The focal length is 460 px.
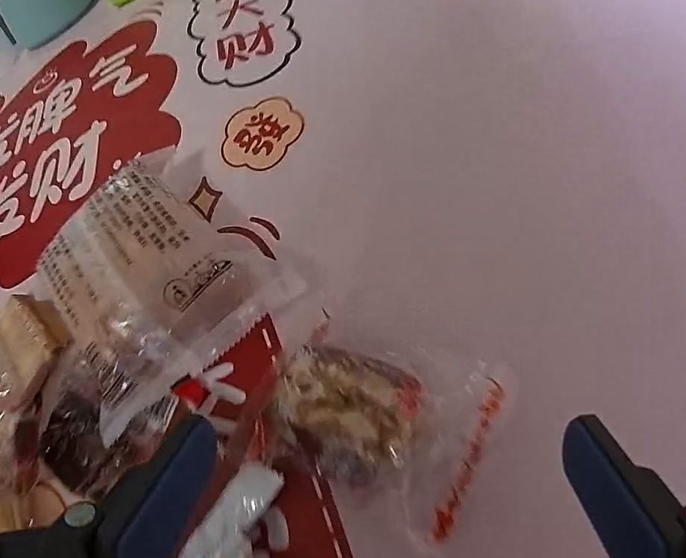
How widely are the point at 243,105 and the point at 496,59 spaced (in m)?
0.157

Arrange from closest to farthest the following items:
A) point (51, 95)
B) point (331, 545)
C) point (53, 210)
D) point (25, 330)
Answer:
point (331, 545) < point (25, 330) < point (53, 210) < point (51, 95)

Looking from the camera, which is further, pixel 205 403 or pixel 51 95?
pixel 51 95

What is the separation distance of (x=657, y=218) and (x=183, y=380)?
234mm

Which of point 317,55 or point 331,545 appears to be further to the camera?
point 317,55

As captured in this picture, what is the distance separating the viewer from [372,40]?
10.57 inches

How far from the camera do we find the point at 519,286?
7.17 inches

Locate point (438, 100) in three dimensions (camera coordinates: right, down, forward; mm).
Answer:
(51, -99, 235)

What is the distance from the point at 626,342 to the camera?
162mm

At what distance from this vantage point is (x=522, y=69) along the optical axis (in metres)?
0.237

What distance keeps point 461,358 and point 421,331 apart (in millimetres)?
19

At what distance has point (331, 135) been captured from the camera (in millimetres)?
236

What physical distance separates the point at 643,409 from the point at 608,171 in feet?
0.392

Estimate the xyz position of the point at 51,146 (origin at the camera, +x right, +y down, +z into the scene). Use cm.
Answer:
(-23.0, -10.3, 29.3)

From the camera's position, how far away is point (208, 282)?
17.0 centimetres

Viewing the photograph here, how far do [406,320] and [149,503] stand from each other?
0.425 feet

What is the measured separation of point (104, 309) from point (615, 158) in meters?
0.249

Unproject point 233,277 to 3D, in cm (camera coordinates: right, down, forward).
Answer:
(-4.4, -0.1, 17.7)

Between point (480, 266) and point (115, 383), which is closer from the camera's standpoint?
point (115, 383)

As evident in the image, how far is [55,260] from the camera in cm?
17.7

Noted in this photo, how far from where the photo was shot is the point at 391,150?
0.737 ft

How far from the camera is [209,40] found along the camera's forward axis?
306 mm

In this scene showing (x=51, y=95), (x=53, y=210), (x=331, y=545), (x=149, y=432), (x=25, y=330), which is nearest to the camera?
(x=331, y=545)
